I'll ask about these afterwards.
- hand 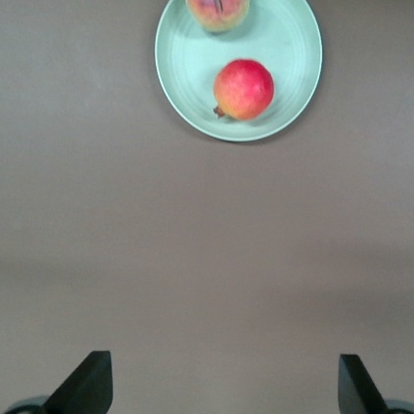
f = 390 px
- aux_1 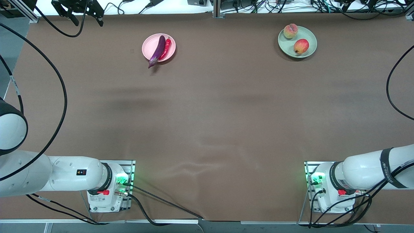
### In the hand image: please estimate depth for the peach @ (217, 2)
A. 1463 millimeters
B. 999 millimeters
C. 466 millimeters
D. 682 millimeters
C. 466 millimeters

